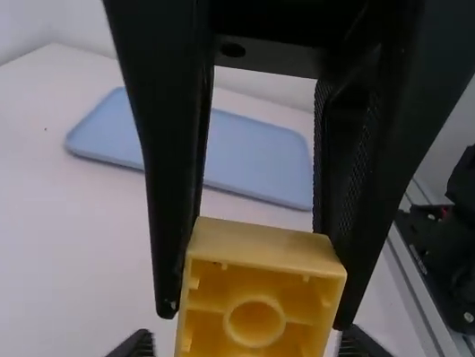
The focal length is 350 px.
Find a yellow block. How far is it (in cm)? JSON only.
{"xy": [263, 286], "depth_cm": 7.2}
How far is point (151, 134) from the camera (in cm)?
6.2
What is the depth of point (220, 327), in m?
0.076
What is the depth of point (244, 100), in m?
0.809
